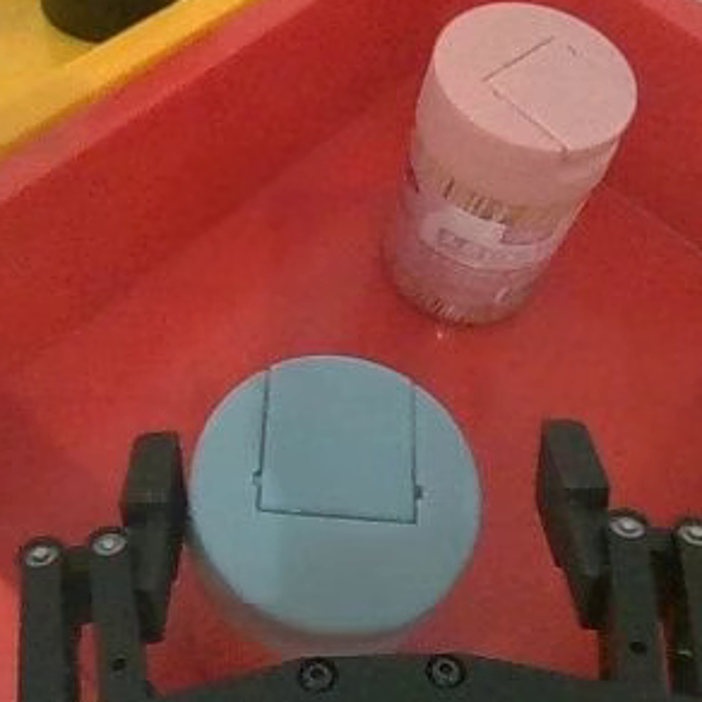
1. Locate a pink capped bottle with one point.
(506,159)
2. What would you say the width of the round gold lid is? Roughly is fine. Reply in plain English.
No round gold lid in view, so I can't say.
